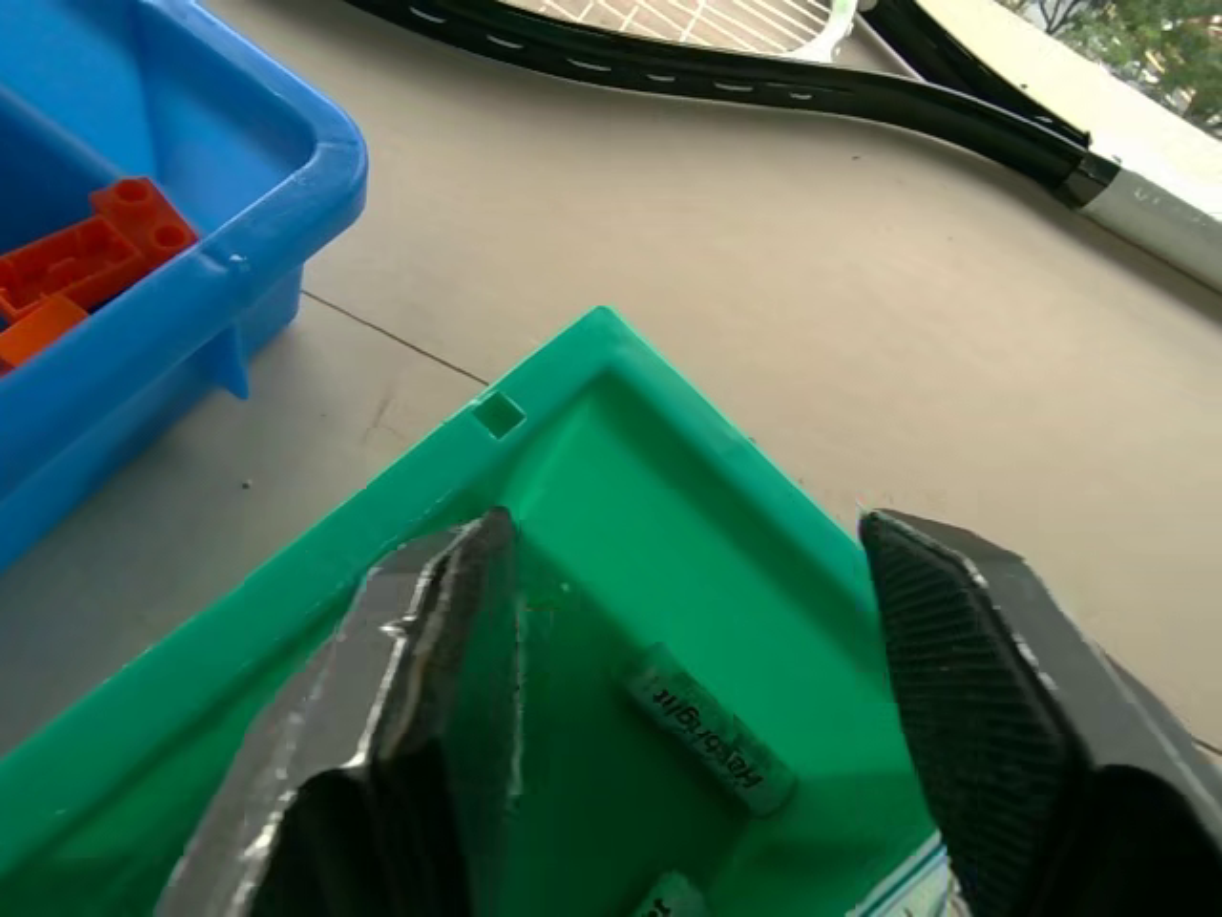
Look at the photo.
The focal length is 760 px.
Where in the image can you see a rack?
not found
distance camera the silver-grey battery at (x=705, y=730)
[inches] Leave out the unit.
6.7
